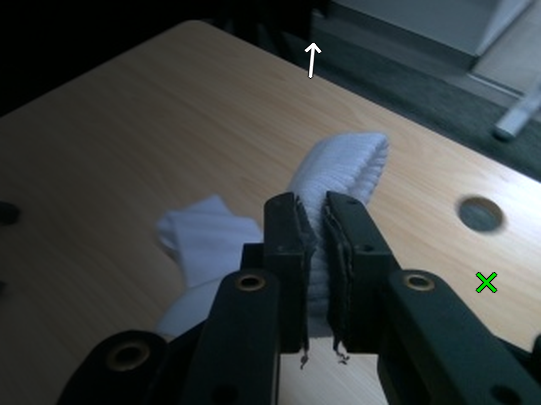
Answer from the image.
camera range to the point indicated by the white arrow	68 inches
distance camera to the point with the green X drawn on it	13 inches
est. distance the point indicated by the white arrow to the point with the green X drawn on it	64 inches
